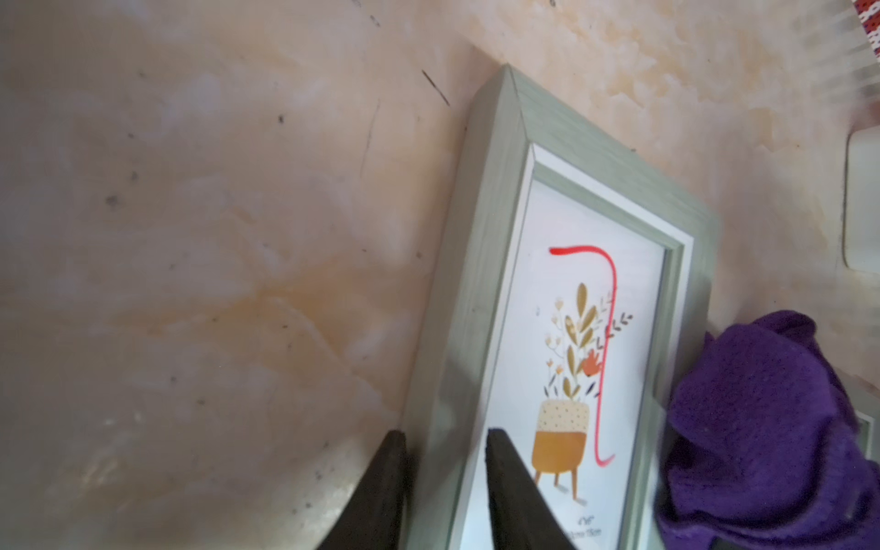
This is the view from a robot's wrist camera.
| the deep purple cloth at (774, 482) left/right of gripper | right |
